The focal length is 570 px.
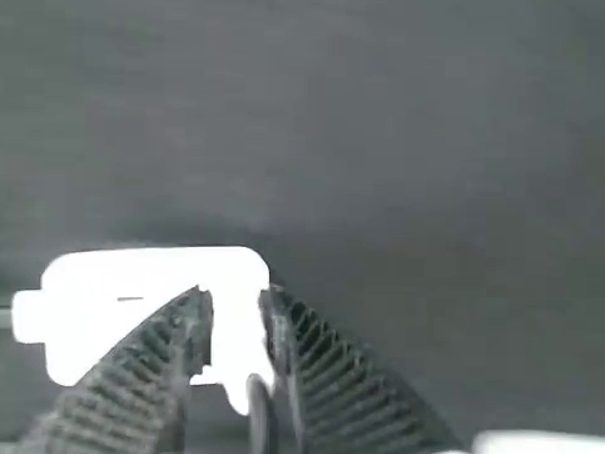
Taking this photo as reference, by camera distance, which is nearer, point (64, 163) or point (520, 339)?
point (64, 163)

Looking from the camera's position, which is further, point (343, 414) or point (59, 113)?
point (59, 113)

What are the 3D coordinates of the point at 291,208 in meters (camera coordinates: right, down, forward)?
(-0.003, -0.005, 0.141)

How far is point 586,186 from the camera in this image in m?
0.148

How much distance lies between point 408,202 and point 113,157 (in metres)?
0.073

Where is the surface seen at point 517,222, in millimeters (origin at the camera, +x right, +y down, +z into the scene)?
(55, -1, 148)

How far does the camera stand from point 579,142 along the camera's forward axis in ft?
0.478

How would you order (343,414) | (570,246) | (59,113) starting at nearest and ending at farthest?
1. (343,414)
2. (59,113)
3. (570,246)

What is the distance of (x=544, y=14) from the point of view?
0.138 metres

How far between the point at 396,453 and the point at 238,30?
3.75 inches

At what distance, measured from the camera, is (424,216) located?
0.145 meters

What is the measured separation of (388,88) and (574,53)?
0.150 feet

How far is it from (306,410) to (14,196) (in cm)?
8.8

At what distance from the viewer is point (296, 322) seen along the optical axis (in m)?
0.117

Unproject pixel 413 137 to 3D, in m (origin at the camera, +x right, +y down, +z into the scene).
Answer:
(0.027, -0.022, 0.141)

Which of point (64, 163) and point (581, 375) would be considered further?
point (581, 375)

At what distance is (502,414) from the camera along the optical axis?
16.0 cm

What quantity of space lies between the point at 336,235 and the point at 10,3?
92 millimetres

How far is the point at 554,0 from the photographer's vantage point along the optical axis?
0.138m

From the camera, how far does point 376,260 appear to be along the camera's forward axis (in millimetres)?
146

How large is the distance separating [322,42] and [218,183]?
0.041 m

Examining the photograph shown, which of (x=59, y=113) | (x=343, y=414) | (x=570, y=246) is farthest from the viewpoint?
(x=570, y=246)

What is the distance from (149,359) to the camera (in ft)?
0.336
